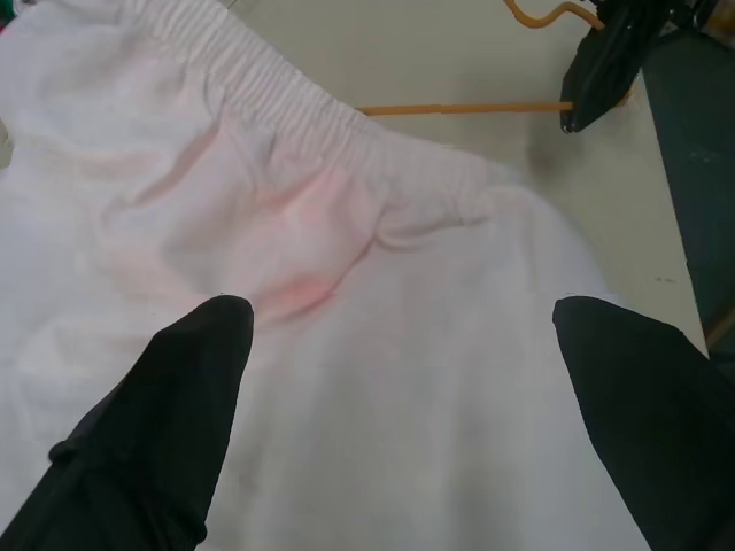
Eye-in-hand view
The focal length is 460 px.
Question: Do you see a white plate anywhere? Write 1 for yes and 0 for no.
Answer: 0

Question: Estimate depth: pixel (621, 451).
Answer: Pixel (621, 451) appears at a camera distance of 3.0in.

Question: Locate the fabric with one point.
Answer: (442, 189)

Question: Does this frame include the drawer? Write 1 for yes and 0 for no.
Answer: 0

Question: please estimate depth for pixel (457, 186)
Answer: Looking through the camera, pixel (457, 186) is about 9.9in away.

